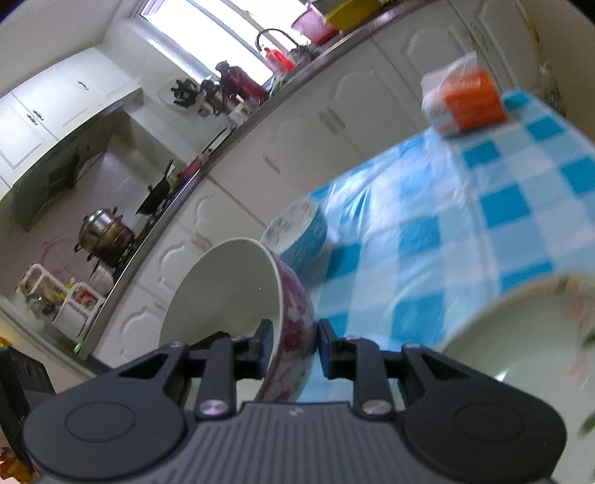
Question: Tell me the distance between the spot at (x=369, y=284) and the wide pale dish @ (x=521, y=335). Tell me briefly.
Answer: 18 cm or so.

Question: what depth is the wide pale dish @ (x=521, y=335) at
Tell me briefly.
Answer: 12 cm or so.

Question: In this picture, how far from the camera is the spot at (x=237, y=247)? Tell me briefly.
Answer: Approximately 17 cm.

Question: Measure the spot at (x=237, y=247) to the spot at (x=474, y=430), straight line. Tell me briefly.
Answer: Best guess: 15 cm.

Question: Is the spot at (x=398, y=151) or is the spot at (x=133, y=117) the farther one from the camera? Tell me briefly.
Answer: I'd go with the spot at (x=133, y=117).

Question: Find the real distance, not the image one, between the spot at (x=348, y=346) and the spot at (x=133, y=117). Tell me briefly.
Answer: About 202 cm apart.

